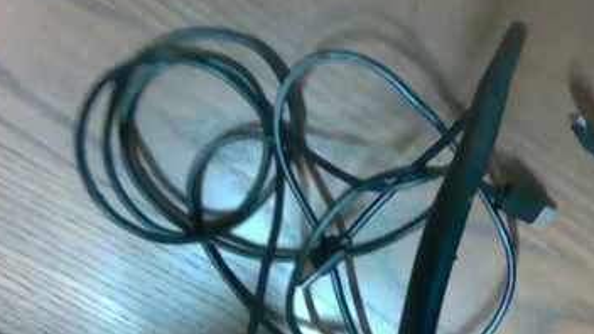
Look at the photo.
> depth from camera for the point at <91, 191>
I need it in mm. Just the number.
322
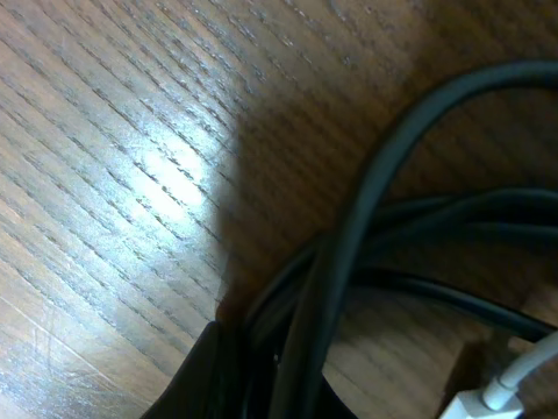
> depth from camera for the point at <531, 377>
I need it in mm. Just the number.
96
